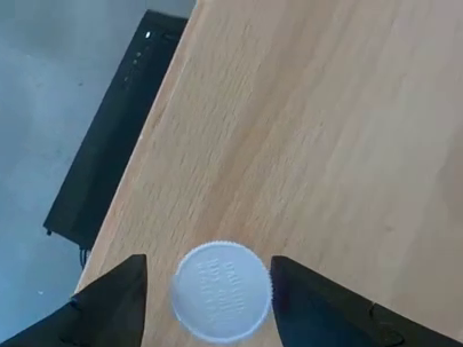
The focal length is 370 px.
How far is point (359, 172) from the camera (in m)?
0.148
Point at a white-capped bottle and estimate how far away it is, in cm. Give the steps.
Location: (222, 292)
Opposite edges: (221, 241), (221, 344)
Apparent size = 344 - 241 = 103 px
Real size ≈ 2.3 cm
Depth = focal length × real size / apparent size = 370 × 2.3 / 103 = 8.3 cm
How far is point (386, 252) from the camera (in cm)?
14.6
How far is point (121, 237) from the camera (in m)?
0.159
